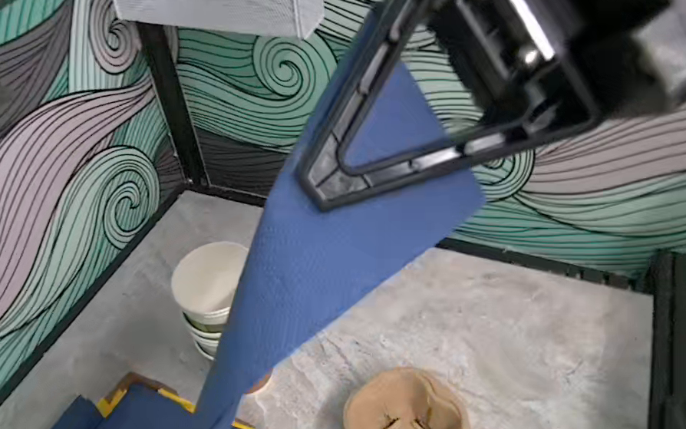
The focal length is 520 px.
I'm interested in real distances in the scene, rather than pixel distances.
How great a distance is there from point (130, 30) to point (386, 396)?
24.44 inches

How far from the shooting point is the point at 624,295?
0.666 m

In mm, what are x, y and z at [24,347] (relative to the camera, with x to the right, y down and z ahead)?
(-451, 176, 672)

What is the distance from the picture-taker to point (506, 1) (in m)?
0.145

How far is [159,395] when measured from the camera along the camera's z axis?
546 millimetres

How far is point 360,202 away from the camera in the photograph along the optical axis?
159 millimetres

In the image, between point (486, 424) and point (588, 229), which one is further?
point (588, 229)

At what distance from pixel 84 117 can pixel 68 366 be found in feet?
1.079

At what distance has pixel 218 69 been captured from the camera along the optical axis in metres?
0.812

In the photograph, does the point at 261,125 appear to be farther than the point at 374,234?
Yes

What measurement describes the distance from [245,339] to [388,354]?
494 mm

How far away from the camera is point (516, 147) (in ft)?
0.495

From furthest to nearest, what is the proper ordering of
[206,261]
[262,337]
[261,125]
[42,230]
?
[261,125], [42,230], [206,261], [262,337]

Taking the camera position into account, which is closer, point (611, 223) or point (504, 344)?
point (504, 344)

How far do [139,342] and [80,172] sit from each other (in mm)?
254

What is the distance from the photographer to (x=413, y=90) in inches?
6.24

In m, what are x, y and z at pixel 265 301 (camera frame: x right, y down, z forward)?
(-0.024, 0.025, 0.153)

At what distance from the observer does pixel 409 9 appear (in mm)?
150

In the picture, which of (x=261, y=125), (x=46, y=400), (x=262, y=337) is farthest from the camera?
(x=261, y=125)

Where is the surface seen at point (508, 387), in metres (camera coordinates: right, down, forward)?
(0.182, 0.185, 0.582)

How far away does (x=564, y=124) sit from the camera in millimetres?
147

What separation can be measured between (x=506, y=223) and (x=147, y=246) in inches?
21.48

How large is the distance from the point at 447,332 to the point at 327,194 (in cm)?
52.0
